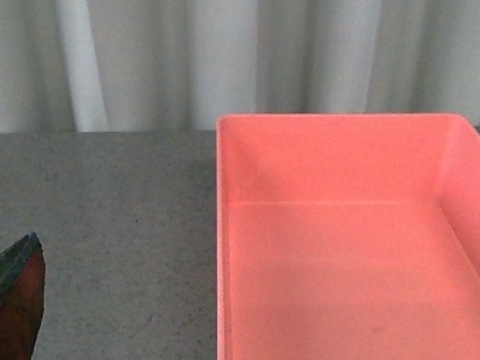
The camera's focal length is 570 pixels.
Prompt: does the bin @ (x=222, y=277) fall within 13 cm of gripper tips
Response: no

